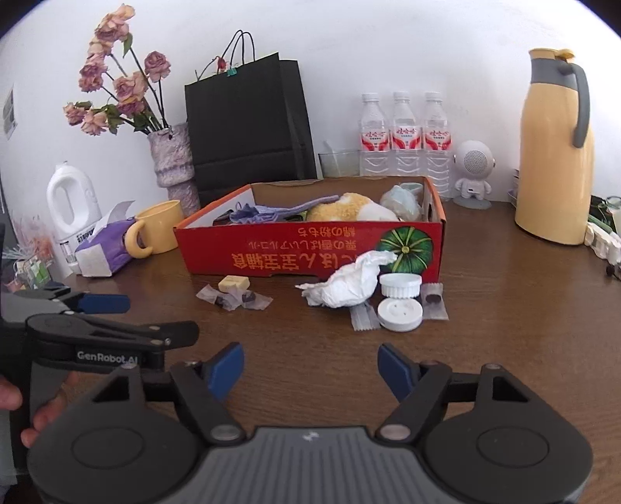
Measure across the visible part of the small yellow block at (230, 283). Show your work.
True size: about 3.7 cm
Edges: (218, 285), (249, 281)
Apparent size = sqrt((249 - 218)^2 + (285 - 281)^2) = 31 px
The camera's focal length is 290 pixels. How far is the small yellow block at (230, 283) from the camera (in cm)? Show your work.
Depth = focal length * true size / apparent size = 290 * 3.7 / 31 = 34.6 cm
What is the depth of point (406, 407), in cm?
6.5
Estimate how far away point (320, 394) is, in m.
0.19
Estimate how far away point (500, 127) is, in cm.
44.7
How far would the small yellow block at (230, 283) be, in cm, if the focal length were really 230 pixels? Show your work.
Depth = focal length * true size / apparent size = 230 * 3.7 / 31 = 27.5 cm
